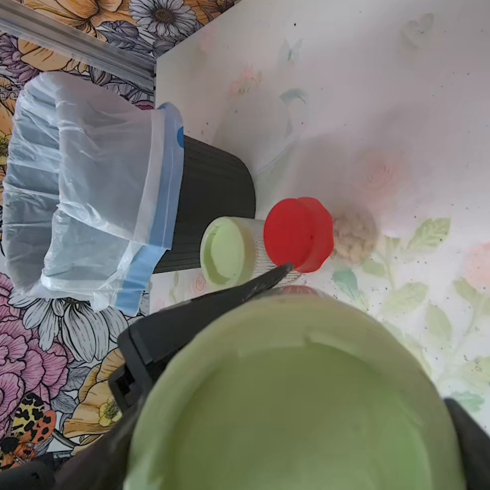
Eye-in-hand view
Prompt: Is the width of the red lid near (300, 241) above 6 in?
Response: nope

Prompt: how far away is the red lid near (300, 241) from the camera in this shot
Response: Its depth is about 317 mm.

